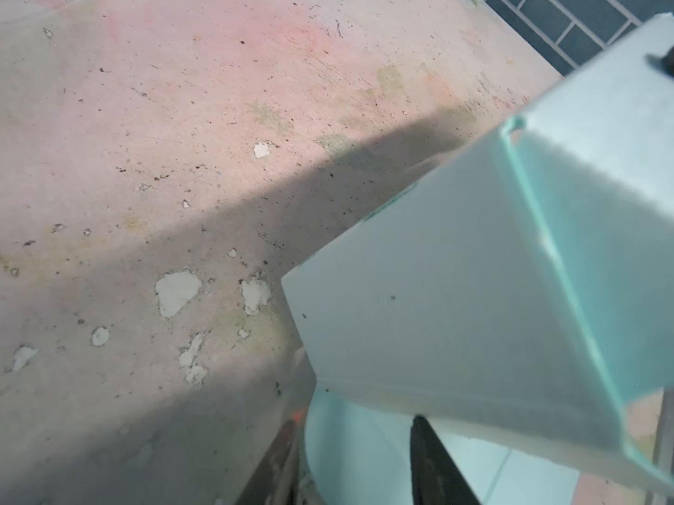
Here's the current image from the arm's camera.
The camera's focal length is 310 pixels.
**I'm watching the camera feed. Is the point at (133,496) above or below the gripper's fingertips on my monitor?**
below

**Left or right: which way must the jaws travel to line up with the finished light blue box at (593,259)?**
right

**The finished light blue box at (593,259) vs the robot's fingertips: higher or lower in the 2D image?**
higher

